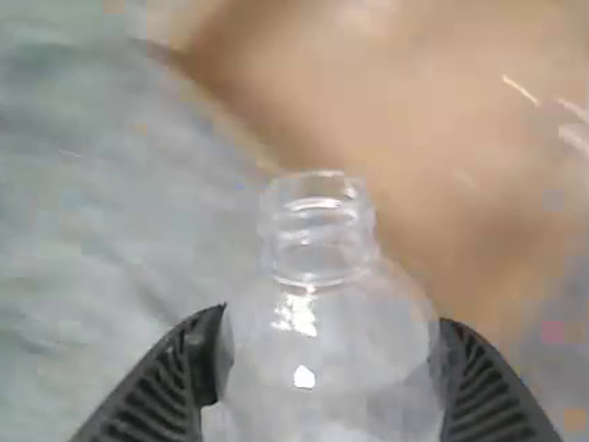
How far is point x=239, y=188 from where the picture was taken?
10 in

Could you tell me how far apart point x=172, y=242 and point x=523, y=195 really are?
6 in

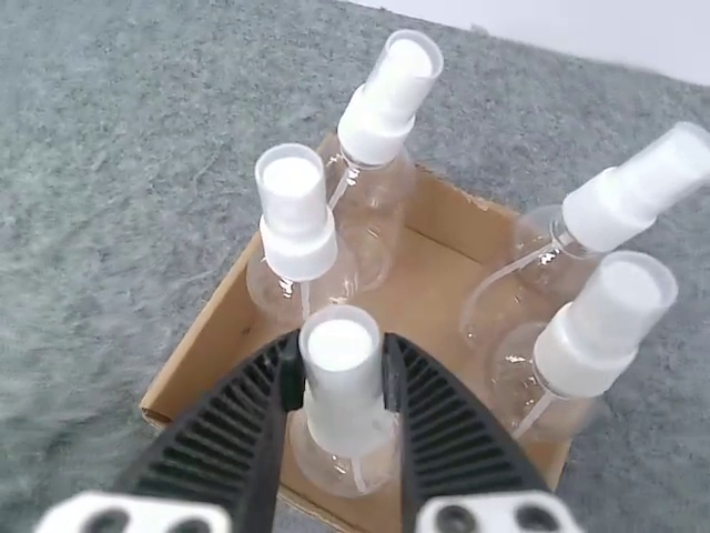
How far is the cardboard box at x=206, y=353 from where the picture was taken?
8 in

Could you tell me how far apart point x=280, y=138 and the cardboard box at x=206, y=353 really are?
6 in

